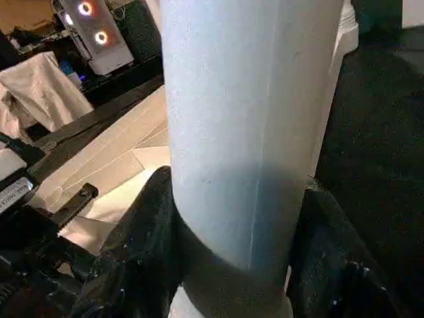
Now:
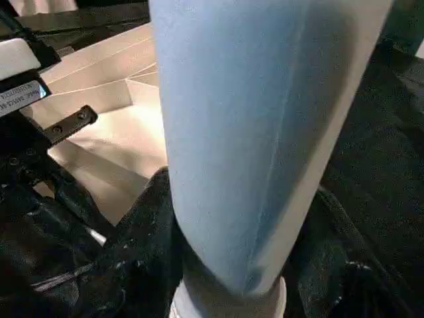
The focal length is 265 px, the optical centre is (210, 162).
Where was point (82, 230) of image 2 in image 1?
hidden
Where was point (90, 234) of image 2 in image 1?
hidden
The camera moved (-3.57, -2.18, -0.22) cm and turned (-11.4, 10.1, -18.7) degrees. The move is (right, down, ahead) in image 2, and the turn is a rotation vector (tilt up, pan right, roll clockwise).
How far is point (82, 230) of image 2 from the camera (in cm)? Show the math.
Match in image 1: hidden, so can't triangulate
Depth ≈ 17.0 cm
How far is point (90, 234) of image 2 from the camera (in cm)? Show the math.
Match in image 1: hidden, so can't triangulate
Depth ≈ 17.0 cm
